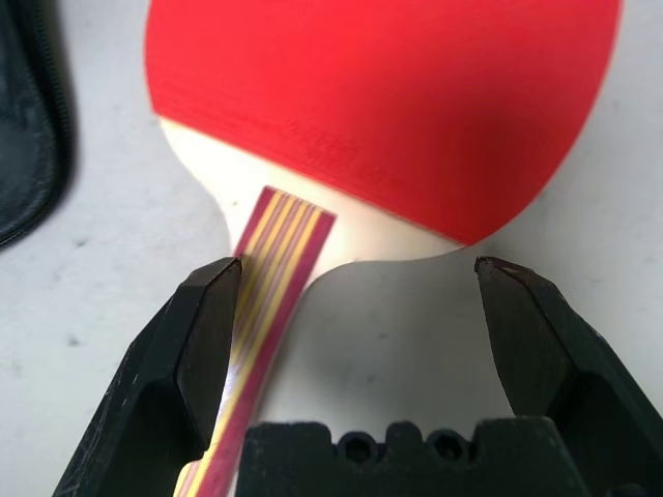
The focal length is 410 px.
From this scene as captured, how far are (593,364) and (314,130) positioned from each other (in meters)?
0.098

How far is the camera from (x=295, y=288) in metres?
0.135

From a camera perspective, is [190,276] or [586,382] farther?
[190,276]

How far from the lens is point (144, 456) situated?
0.239ft

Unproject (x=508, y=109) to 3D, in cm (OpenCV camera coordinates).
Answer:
(5.7, -4.3, 12.6)

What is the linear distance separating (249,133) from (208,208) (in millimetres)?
29

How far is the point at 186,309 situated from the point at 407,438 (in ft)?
0.186

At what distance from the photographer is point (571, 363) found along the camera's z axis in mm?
76

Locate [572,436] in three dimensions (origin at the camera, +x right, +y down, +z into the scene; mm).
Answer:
(49, 38, 80)

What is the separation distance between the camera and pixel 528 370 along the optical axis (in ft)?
0.298

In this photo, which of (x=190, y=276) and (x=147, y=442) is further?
(x=190, y=276)

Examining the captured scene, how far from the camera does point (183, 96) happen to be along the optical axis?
13.6 cm

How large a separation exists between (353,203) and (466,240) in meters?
0.038

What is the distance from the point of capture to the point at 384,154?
0.130 m

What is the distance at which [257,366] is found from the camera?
134 millimetres

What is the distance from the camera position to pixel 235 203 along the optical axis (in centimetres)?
13.9

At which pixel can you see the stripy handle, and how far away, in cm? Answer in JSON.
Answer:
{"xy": [261, 300], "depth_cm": 13.5}
